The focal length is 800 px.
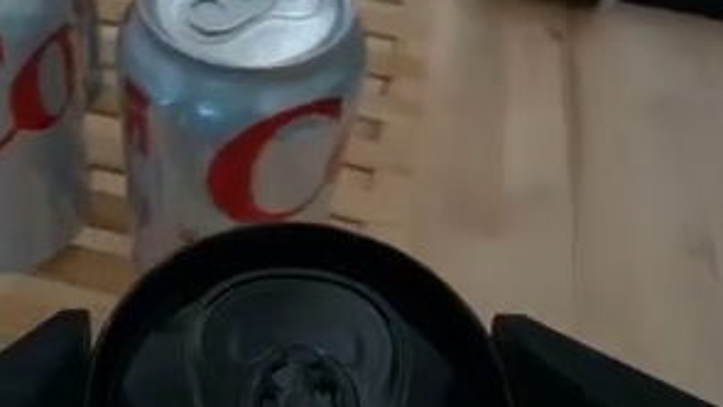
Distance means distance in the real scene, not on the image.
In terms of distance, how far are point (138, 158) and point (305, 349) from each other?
4.71 inches

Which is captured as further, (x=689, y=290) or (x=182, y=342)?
(x=689, y=290)

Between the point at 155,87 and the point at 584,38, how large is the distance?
541 mm

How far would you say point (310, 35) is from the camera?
189 mm

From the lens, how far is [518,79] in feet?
2.04

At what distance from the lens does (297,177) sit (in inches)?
8.11

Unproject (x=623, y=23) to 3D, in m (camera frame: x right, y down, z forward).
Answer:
(0.208, -0.145, 0.684)

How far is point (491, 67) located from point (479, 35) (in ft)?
0.12

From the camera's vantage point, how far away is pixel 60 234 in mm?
257

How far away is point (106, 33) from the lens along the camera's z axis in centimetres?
34.5

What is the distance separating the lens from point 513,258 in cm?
52.3

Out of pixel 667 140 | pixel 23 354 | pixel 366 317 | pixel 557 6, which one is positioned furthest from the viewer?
pixel 557 6

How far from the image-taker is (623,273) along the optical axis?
0.53 meters

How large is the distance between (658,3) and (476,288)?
342 millimetres

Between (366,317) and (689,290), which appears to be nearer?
(366,317)

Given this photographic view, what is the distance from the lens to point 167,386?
98mm

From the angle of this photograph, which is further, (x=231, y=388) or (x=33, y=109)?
(x=33, y=109)

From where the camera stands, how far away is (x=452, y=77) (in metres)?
0.61

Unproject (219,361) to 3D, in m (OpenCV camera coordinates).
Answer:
(-0.018, 0.020, 0.100)

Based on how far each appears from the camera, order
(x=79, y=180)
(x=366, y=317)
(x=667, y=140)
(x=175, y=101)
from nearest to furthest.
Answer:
(x=366, y=317) → (x=175, y=101) → (x=79, y=180) → (x=667, y=140)

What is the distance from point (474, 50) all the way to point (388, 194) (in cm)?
34.3

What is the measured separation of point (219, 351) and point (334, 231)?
0.076ft

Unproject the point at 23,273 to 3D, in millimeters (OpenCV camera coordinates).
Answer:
(-118, 24, 262)
